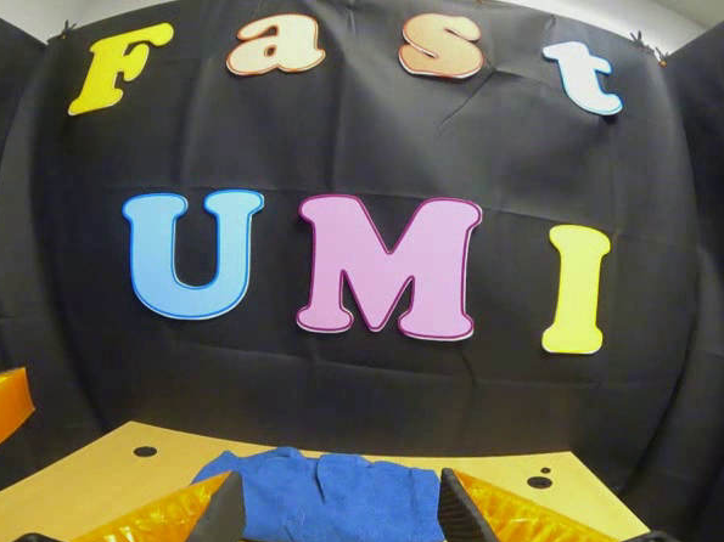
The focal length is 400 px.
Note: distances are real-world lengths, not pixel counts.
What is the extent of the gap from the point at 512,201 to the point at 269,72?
25.29 inches

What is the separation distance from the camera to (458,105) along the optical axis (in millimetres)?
793

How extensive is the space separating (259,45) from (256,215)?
0.518 meters

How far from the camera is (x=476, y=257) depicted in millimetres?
767

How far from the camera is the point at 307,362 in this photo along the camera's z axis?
0.788 metres

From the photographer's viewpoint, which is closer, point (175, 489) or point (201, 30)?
point (175, 489)

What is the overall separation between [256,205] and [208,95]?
353 mm

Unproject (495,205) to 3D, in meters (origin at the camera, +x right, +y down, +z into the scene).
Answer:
(0.279, -0.159, 0.775)

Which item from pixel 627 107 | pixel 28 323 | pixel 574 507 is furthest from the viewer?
pixel 627 107

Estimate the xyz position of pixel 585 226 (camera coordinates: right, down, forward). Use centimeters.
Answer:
(50.7, -12.7, 77.8)

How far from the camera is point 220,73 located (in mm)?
792

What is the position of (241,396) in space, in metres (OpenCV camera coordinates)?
(-0.268, 0.315, 0.798)

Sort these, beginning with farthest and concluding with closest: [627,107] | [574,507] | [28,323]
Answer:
[627,107] > [28,323] > [574,507]

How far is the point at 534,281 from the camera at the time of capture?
76.7 centimetres

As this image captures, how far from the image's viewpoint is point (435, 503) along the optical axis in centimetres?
55.4

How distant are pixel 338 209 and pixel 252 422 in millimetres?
568

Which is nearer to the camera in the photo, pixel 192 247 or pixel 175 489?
pixel 175 489

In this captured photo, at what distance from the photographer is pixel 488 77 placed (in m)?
0.801

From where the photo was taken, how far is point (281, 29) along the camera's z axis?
2.641 feet

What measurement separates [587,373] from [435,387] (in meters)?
0.370

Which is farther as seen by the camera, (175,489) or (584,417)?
(584,417)

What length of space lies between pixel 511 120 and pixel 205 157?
2.272 feet

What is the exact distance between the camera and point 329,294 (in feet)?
2.550
